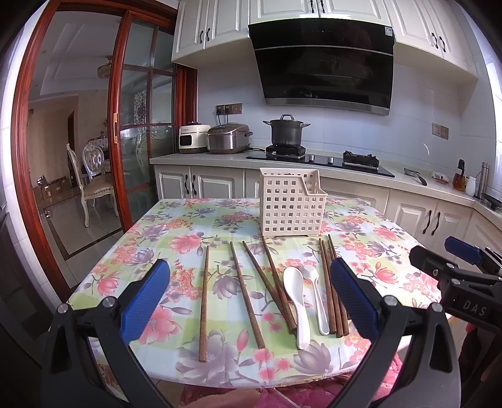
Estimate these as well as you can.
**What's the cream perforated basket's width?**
15.1 centimetres

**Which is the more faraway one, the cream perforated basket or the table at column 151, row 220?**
the table

